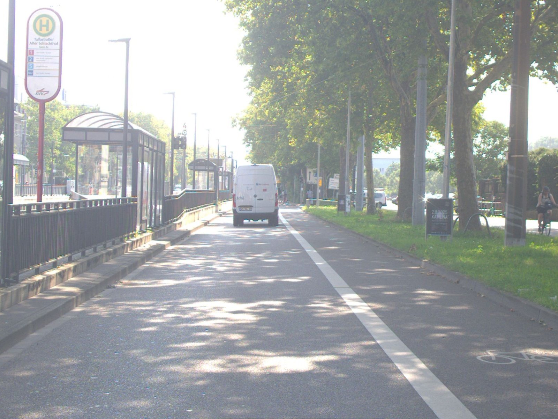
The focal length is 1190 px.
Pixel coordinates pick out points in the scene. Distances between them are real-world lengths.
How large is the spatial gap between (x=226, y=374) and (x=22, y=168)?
20.8 ft

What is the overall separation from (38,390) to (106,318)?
4.88 m

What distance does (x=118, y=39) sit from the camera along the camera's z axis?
90.9ft

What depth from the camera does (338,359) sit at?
34.2ft

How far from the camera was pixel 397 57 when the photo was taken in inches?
1992

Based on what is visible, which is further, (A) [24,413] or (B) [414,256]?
(B) [414,256]

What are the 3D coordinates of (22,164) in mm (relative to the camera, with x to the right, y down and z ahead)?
(-3207, -557, 14949)

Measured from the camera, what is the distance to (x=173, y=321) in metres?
13.3

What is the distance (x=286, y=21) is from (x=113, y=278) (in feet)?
63.3

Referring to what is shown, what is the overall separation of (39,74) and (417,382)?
10149 millimetres

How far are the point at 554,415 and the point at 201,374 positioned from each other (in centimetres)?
299

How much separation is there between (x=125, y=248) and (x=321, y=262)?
3.93m

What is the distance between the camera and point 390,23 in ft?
159

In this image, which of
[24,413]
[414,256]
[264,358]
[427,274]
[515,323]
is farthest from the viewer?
[414,256]

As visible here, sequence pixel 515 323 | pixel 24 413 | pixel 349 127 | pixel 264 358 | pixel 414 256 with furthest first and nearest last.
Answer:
pixel 349 127, pixel 414 256, pixel 515 323, pixel 264 358, pixel 24 413

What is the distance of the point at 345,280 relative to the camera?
63.1 feet

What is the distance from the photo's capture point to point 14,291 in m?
13.4

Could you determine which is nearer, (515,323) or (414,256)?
(515,323)

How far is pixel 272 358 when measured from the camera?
34.4 feet

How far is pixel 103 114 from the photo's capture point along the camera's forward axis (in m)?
30.3

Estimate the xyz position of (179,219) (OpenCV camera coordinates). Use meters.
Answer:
(-3.30, 0.34, 39.63)

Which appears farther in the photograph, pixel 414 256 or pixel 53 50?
pixel 414 256

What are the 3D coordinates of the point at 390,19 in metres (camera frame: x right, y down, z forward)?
(4.39, -7.47, 47.28)
